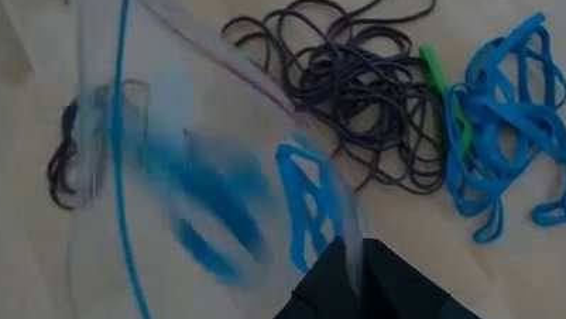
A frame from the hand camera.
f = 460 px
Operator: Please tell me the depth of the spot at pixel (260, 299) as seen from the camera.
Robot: ~25.0 cm
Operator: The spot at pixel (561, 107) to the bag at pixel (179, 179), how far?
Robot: ~23.9 cm
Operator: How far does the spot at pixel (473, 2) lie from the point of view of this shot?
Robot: ~31.0 cm
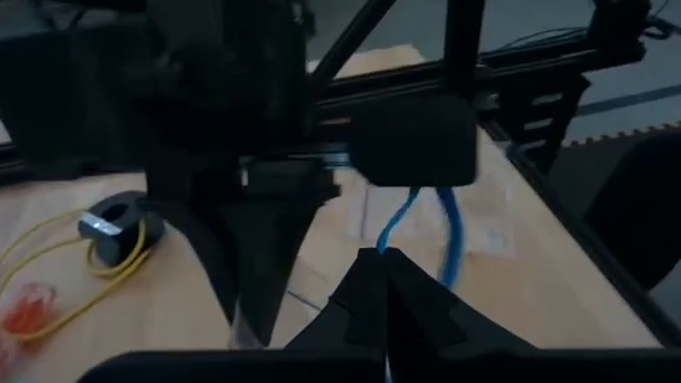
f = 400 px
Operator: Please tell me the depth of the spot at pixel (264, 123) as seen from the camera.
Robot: ~14.6 cm
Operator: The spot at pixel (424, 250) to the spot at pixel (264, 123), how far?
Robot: ~25.4 cm
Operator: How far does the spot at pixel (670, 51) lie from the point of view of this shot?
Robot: ~200.1 cm
